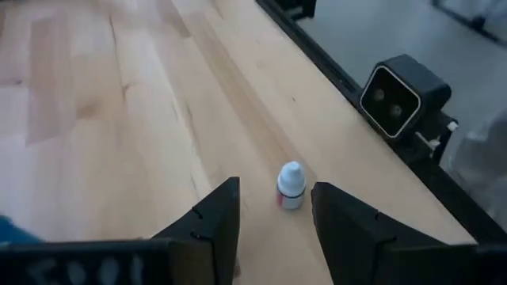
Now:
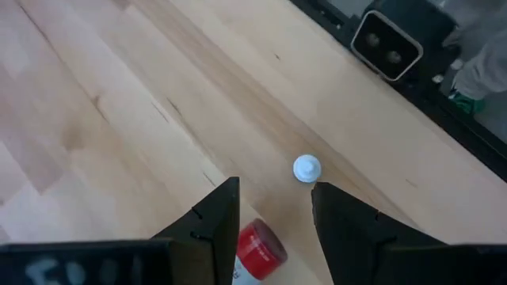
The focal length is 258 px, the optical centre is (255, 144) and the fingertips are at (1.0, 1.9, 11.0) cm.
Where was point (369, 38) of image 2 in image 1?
[376, 93]
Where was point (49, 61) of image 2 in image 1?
[106, 54]
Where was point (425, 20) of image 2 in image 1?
[426, 81]
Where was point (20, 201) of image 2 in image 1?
[4, 145]
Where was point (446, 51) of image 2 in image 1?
[442, 114]
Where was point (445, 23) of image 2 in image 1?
[443, 86]
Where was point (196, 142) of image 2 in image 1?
[195, 145]
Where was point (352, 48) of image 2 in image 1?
[360, 107]
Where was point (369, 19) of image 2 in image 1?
[378, 74]
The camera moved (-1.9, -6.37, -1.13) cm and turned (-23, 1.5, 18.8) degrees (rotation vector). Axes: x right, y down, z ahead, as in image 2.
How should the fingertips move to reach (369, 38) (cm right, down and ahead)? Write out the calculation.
In image 1: (376, 93)
Lens distortion: small
Corrected for the turn = (376, 93) rotated by (23, -1.5, -18.8) degrees = (347, -75)
Shift in y = -75 − 38 = -113 px
Pixels from centre = -75 − 144 = -219 px
Depth = (focal length × move down − pixels from centre × move ahead) / shift = (258 × (-6.37) − (-219) × (-1.13)) / (-113) = (-1643.46 − 247.47) / (-113) = -1890.93 / (-113) = 16.7 cm
Right of the camera ≈ 7.5 cm
Down from the camera ≈ -7.0 cm
Offset = (right, down, depth) − fingertips = (7.5, -7.0, 16.7) − (1.0, 1.9, 11.0) = (6.5, -8.9, 5.7) cm
Is that point where the fingertips would close? no
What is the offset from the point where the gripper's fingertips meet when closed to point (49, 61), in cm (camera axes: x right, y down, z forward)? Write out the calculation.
In image 1: (106, 54)
Lens distortion: small
Corrected for the turn = (106, 54) rotated by (23, -1.5, -18.8) degrees = (18, -15)
Shift in y = -15 − 61 = -76 px
Pixels from centre = -15 − 144 = -159 px
Depth = (focal length × move down − pixels from centre × move ahead) / shift = (258 × (-6.37) − (-159) × (-1.13)) / (-76) = (-1643.46 − 179.67) / (-76) = -1823.13 / (-76) = 24.0 cm
Right of the camera ≈ -19.5 cm
Down from the camera ≈ -7.9 cm
Offset = (right, down, depth) − fingertips = (-19.5, -7.9, 24.0) − (1.0, 1.9, 11.0) = (-20.5, -9.8, 13.0) cm
Is that point where the fingertips would close? no
